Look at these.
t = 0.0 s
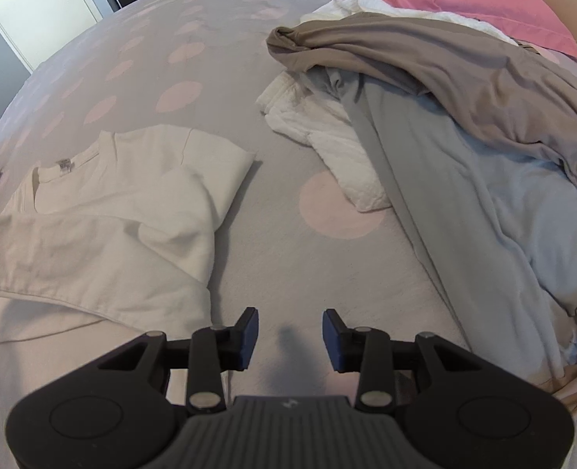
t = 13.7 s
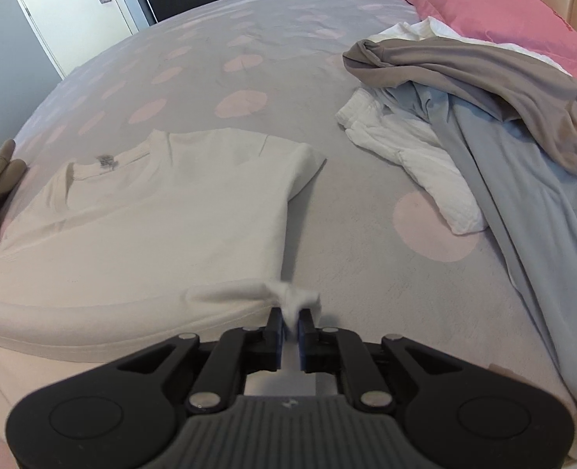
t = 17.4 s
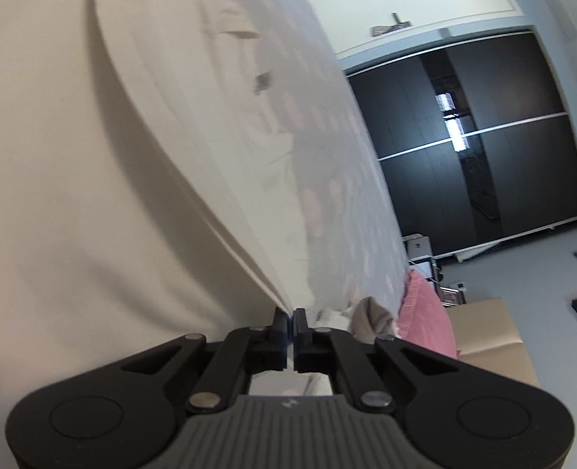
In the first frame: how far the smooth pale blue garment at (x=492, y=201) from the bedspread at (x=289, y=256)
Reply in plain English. Straight-line distance, the smooth pale blue garment at (x=492, y=201) to the bedspread at (x=289, y=256): 15.7 centimeters.
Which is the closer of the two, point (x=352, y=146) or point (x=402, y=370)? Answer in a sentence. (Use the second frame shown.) Of point (x=352, y=146) and point (x=402, y=370), the shallower in depth is point (x=402, y=370).
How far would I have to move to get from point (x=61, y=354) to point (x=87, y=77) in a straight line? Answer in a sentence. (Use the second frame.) The distance of point (x=61, y=354) from point (x=87, y=77) is about 100.5 centimeters.
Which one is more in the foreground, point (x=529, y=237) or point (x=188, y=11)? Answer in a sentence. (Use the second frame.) Of point (x=529, y=237) and point (x=188, y=11), nearest the camera position is point (x=529, y=237).
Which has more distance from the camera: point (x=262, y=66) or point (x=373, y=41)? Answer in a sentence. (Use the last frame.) Of point (x=373, y=41) and point (x=262, y=66), the more remote from the camera is point (x=373, y=41).
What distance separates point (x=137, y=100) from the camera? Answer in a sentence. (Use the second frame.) Judging by eye, point (x=137, y=100) is 44.8 centimeters from the camera.
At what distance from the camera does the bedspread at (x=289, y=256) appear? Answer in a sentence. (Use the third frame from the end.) From where the picture was taken, the bedspread at (x=289, y=256) is about 22.4 centimeters away.
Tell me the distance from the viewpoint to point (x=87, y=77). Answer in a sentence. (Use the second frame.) Judging by eye, point (x=87, y=77) is 72.7 centimeters from the camera.
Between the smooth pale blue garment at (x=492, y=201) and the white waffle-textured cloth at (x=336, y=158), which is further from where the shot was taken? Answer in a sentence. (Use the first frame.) Seen from the camera, of the white waffle-textured cloth at (x=336, y=158) and the smooth pale blue garment at (x=492, y=201) the further one is the white waffle-textured cloth.
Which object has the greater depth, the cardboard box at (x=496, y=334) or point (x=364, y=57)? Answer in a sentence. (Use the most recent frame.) From the camera's viewpoint, the farther of the cardboard box at (x=496, y=334) and point (x=364, y=57) is point (x=364, y=57).
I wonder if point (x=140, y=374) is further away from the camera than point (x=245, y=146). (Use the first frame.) no
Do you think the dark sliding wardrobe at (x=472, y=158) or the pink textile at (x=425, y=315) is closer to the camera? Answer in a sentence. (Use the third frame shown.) Depth-wise, of the dark sliding wardrobe at (x=472, y=158) and the pink textile at (x=425, y=315), the nearer is the pink textile.
